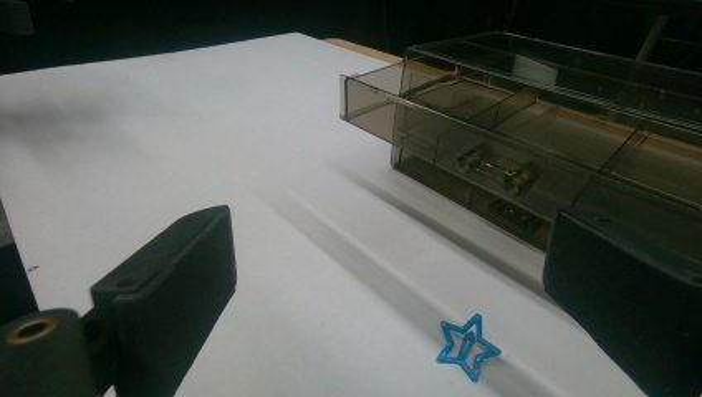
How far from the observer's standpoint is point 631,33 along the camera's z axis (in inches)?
55.44

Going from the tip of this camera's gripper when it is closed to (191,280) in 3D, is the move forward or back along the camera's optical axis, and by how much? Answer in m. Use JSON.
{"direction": "back", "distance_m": 0.041}

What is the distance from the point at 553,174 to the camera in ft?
0.509

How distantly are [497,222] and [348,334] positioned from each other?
0.471ft

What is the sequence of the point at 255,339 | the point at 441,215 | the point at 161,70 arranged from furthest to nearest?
the point at 161,70 > the point at 441,215 > the point at 255,339

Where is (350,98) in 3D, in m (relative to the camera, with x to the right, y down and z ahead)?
(0.000, -0.063, 0.228)

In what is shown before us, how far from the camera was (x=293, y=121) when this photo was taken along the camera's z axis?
1.293ft

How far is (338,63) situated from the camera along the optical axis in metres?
0.576

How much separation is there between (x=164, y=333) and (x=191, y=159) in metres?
0.288

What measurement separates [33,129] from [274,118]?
0.769ft

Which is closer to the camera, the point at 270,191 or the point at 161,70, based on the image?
the point at 270,191

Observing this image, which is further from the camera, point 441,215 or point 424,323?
point 441,215

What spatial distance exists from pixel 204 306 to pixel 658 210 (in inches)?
5.88

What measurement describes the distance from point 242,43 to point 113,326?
681mm

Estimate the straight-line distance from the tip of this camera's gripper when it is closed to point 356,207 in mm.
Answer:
165

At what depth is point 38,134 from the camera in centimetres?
34.7

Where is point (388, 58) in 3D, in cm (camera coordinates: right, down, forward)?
(7.1, -26.3, 67.7)

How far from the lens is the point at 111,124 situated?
37.1 cm

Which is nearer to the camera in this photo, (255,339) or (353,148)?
(255,339)

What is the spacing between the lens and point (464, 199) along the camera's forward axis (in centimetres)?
28.0

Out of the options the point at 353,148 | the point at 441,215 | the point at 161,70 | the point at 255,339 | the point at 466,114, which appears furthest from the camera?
the point at 161,70

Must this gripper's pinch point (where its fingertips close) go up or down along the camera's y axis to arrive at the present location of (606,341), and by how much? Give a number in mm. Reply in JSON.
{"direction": "down", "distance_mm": 23}

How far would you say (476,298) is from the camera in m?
0.213

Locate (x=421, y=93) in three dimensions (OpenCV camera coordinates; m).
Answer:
(0.052, -0.077, 0.264)

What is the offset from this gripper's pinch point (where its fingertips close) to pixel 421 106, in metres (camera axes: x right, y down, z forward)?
(0.028, -0.054, 0.075)

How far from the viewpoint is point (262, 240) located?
0.244 m

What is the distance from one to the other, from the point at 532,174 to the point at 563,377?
10.4 centimetres
